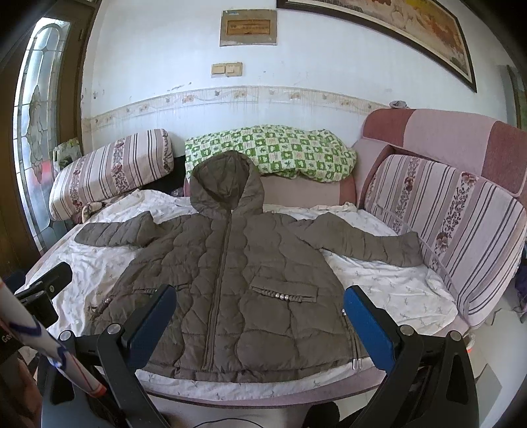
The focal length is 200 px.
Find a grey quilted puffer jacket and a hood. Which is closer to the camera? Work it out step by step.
Grey quilted puffer jacket: pixel (259, 312), depth ≈ 34.6 cm
Hood: pixel (226, 183), depth ≈ 76.7 cm
Compare the depths: 34.6 < 76.7
Answer: grey quilted puffer jacket
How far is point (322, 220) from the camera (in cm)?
64.3
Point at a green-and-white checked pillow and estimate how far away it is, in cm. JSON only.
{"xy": [288, 152], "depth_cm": 76.6}
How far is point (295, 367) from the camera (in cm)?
25.0
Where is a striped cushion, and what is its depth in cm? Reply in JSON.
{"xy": [141, 158], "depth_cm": 78.1}
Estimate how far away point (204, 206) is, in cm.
75.1
